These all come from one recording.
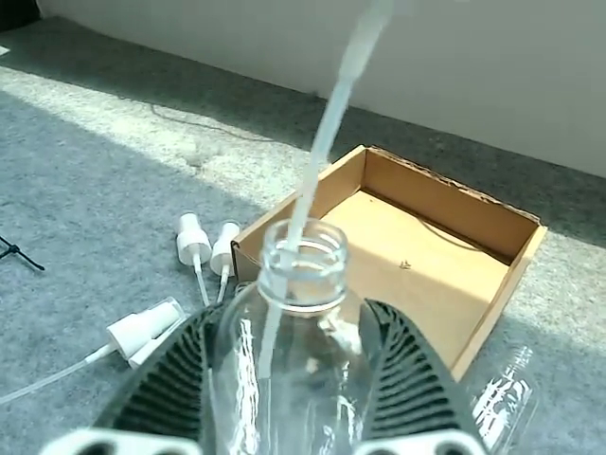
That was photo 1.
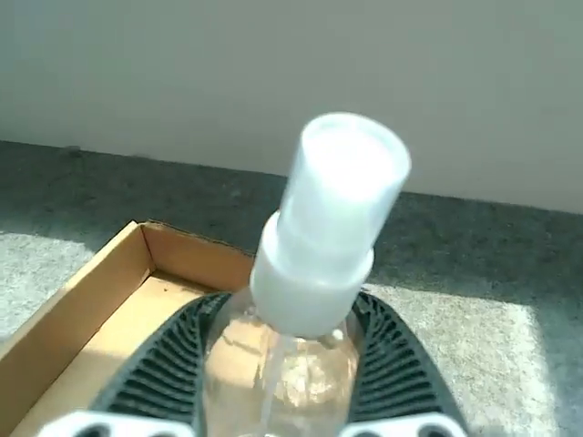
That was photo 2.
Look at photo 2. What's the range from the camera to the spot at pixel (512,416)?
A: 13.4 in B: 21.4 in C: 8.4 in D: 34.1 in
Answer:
C
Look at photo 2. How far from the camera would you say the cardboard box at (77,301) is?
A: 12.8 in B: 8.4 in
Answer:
B
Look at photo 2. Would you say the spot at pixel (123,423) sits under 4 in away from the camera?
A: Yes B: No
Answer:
A
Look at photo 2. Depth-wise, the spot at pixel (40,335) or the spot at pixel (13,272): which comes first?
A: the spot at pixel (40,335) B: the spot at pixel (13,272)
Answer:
A
